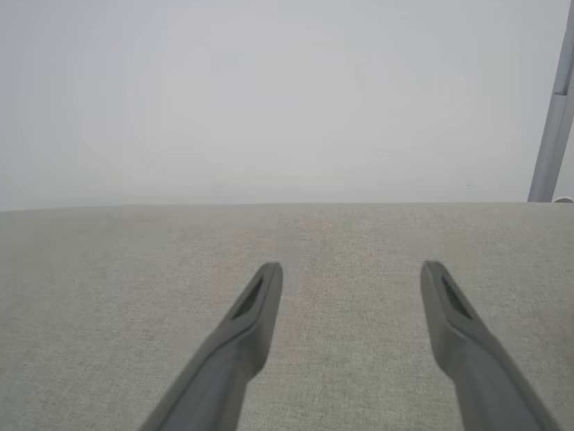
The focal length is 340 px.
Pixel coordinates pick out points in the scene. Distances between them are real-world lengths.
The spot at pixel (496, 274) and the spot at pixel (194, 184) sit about 54 cm from each other.
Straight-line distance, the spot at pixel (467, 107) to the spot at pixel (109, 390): 55 cm.
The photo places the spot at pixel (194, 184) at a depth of 67 cm.
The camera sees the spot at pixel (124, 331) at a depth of 29 cm.
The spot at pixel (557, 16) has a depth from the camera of 41 cm.
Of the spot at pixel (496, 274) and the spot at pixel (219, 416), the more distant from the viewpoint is the spot at pixel (496, 274).
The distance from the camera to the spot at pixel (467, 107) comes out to 50 cm.
